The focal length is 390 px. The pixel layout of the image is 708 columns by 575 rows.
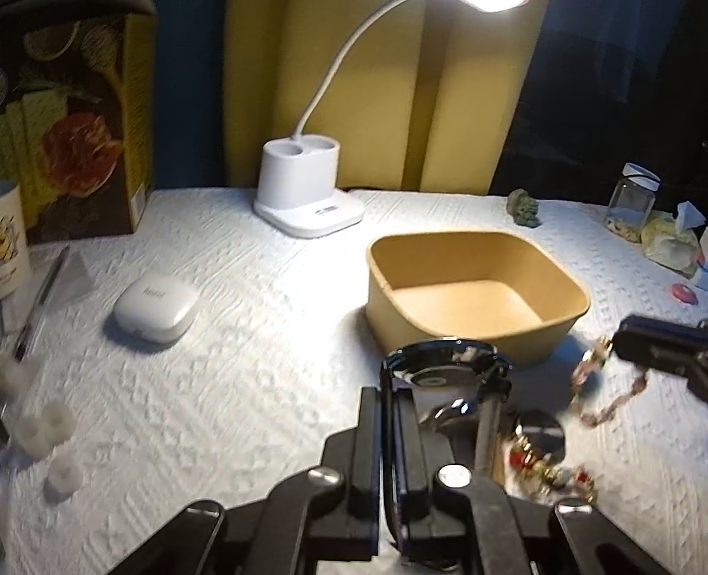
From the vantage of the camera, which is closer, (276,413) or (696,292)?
(276,413)

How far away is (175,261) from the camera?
318mm

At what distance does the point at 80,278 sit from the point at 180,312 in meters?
0.126

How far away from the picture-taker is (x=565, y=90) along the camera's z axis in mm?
536

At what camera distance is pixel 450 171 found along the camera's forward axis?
50.9 cm

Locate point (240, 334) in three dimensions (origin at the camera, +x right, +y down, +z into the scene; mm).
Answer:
(-80, 32, 263)

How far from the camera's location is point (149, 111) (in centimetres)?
36.0

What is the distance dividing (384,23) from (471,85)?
13.3 centimetres

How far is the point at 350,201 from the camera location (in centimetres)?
43.3

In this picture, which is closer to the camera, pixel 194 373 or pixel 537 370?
pixel 194 373

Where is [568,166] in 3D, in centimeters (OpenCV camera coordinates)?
(38.7, -22.5, 61.1)

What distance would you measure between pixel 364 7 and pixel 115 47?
0.250 meters

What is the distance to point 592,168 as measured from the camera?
0.611 meters

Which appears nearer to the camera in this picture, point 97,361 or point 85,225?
point 97,361

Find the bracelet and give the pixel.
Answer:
(608, 387)

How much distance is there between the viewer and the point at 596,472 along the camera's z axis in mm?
199

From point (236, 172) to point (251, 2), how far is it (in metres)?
0.222

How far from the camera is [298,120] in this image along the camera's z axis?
1.343ft

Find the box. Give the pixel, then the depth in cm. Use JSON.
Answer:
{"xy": [475, 292], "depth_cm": 33.1}
